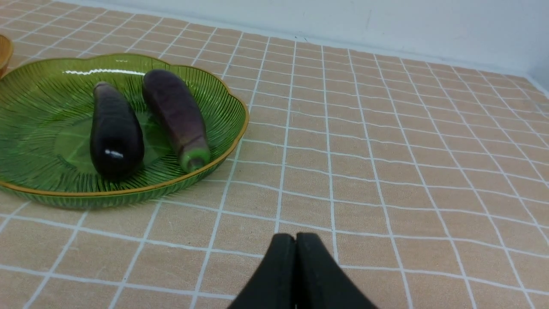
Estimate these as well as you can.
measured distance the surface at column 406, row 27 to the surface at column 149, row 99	20 inches
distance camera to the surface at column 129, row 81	18 inches
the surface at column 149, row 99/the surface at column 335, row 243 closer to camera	the surface at column 335, row 243
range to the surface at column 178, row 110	15 inches
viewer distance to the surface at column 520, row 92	26 inches
